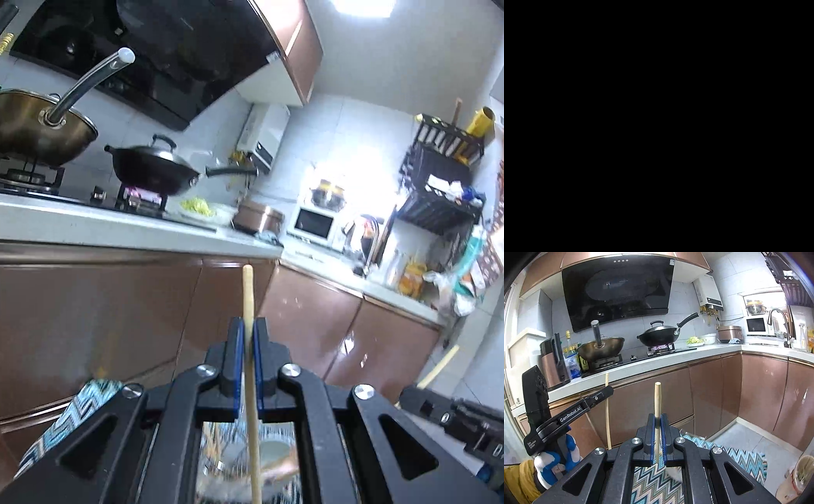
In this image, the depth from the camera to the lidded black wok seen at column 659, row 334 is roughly 72.6 cm.
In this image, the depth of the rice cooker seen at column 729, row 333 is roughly 106.8 cm.
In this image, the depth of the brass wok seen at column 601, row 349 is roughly 58.2 cm.
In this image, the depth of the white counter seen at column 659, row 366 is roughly 55.3 cm.
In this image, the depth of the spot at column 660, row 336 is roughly 73.7 cm.
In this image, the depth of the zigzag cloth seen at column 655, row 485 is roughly 29.7 cm.
